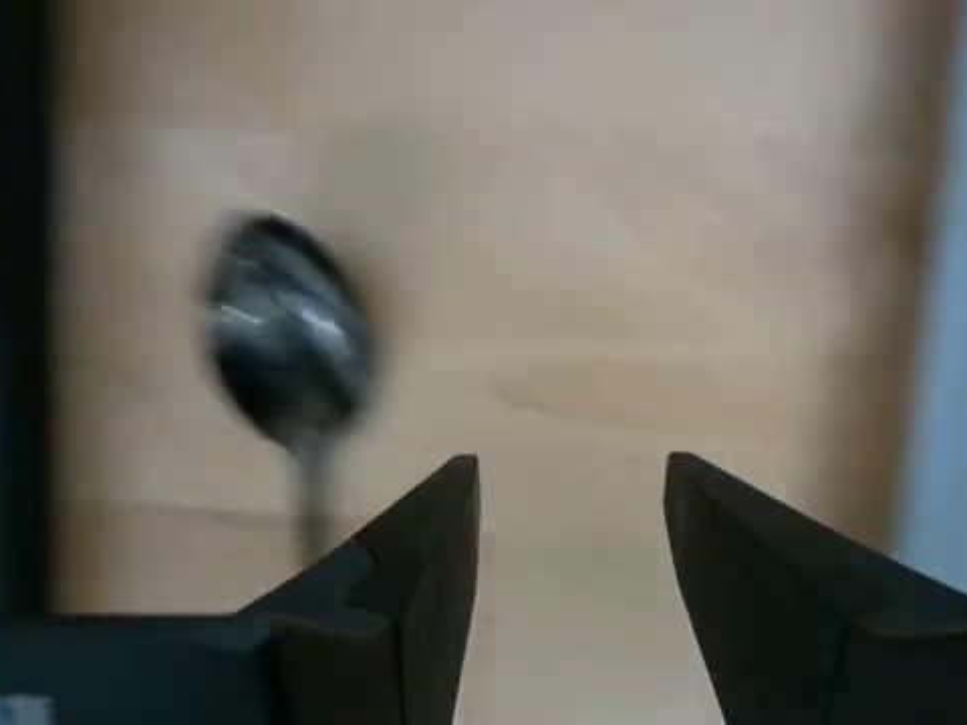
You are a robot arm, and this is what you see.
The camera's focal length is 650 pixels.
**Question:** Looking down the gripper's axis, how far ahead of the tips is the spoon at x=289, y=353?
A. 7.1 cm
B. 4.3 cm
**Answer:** B

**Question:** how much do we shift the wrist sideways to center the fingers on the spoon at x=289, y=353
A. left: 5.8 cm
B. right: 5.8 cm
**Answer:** A

